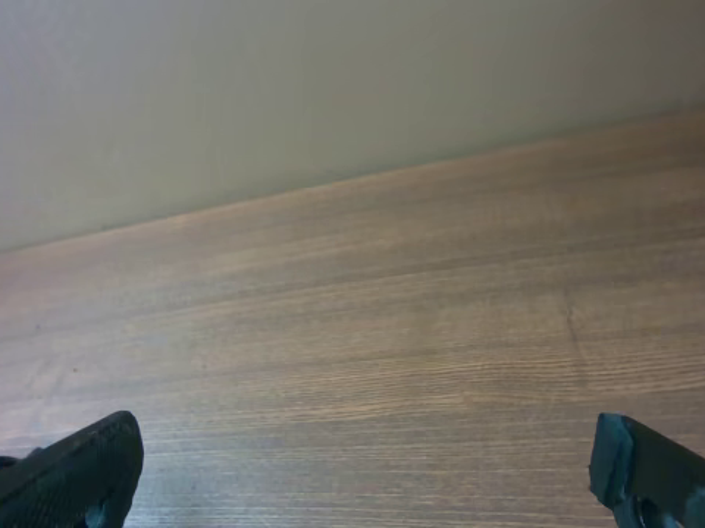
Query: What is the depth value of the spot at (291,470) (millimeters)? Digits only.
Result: 295
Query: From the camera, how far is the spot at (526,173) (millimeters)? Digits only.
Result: 511
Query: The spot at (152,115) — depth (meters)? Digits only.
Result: 0.629
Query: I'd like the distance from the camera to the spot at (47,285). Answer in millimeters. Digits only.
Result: 632
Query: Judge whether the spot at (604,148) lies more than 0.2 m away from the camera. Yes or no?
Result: Yes
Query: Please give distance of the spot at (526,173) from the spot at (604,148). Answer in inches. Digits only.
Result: 3.6
